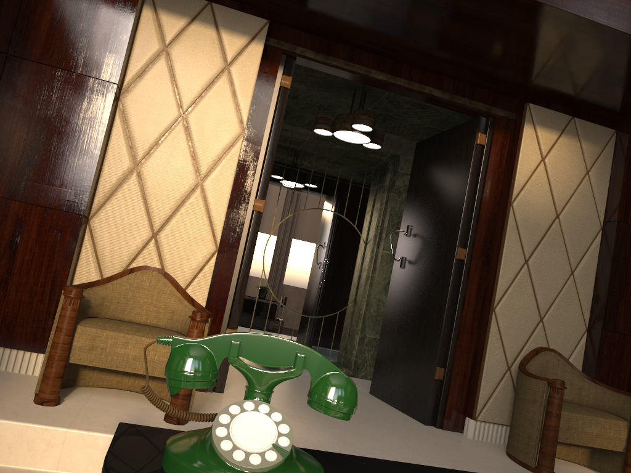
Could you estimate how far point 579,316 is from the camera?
3053 mm

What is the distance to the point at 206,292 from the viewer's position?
8.47ft

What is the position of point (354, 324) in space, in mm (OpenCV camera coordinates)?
(331, 747, 4616)

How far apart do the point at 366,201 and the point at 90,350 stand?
10.4ft

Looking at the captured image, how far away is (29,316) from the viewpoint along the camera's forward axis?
7.57 ft

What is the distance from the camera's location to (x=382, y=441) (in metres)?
2.41

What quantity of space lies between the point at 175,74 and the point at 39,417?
1609mm

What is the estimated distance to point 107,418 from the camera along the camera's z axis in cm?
192

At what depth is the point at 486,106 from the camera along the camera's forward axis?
10.2ft

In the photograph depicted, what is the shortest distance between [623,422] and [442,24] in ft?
6.73

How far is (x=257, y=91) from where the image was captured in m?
2.83

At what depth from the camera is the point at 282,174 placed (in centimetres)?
466

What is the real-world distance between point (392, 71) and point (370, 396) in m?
2.06

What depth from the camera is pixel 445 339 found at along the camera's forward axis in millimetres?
3047

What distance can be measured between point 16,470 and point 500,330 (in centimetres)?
230

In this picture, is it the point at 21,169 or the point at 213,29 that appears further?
the point at 213,29

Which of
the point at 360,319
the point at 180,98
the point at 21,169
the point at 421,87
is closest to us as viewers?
the point at 21,169

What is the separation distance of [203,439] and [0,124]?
7.59 ft

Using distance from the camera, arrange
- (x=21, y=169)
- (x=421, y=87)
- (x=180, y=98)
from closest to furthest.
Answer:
(x=21, y=169), (x=180, y=98), (x=421, y=87)

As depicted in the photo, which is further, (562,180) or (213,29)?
(562,180)

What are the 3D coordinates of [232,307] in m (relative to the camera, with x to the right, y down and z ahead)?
(-0.42, 0.36, 2.78)

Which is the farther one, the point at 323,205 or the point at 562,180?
the point at 323,205

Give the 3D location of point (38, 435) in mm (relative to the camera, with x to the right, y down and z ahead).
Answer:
(-864, 620, 1705)
